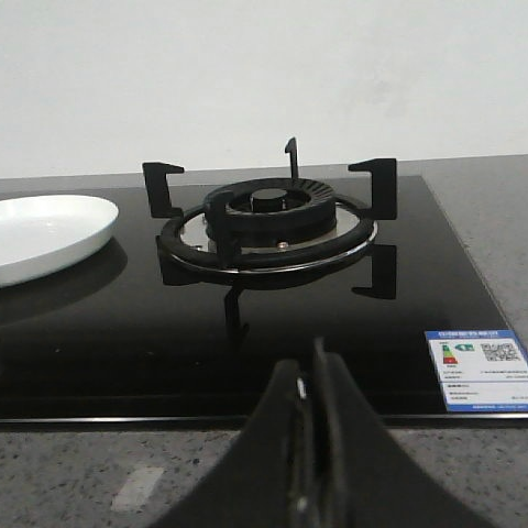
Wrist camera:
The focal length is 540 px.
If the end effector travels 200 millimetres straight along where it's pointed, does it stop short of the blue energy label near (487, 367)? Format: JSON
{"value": false}
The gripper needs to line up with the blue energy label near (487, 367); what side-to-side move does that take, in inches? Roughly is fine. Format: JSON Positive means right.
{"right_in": 3}
